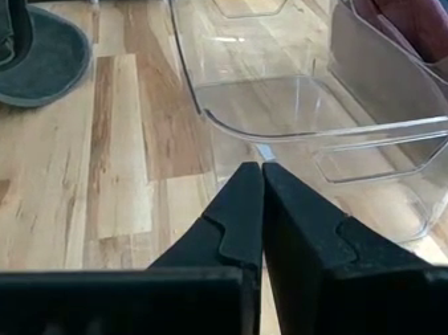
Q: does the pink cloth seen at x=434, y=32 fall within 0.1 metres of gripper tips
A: Nope
